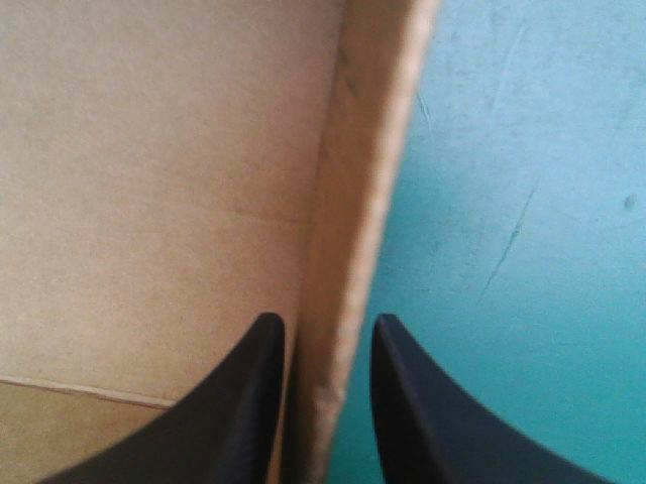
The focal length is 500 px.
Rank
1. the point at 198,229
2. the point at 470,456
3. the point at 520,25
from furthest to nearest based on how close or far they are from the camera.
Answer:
the point at 198,229 > the point at 520,25 > the point at 470,456

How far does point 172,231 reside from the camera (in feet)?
0.569

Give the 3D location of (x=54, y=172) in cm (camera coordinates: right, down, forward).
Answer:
(-8.9, -1.5, 16.9)

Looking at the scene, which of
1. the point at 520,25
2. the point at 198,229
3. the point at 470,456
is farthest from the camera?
the point at 198,229

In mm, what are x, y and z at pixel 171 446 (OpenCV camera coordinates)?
(-20, 31, 67)

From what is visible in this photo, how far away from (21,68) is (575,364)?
0.214 metres

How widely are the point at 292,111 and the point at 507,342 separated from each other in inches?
4.42

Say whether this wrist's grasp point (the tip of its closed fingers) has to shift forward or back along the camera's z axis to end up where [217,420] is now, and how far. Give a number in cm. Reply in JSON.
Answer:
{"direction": "back", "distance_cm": 4.8}

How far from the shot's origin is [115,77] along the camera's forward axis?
15.9 centimetres

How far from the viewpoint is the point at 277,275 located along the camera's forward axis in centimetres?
17.7

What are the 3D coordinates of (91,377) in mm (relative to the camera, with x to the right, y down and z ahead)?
(-87, 61, 191)

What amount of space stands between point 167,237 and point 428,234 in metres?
0.091

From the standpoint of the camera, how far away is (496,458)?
0.215ft

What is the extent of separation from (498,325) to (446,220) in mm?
44

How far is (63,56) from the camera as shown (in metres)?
0.158

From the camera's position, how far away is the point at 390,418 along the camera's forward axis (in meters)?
0.098

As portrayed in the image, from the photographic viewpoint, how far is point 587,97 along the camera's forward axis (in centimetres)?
15.6

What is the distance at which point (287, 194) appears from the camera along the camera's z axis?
0.168 metres

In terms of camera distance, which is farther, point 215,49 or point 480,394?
point 480,394

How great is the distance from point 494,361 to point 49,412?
0.168 m

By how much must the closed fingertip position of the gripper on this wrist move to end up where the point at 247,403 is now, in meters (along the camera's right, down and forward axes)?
(-0.013, -0.002, -0.042)

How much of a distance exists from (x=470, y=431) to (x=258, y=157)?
0.372ft

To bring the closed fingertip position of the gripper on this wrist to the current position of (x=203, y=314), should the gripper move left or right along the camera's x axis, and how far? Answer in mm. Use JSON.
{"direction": "left", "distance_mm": 44}

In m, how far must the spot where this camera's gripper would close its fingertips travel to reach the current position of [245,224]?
0.064

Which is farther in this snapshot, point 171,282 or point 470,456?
point 171,282

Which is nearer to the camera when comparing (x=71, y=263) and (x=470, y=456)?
(x=470, y=456)

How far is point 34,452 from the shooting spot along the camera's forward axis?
0.195 metres
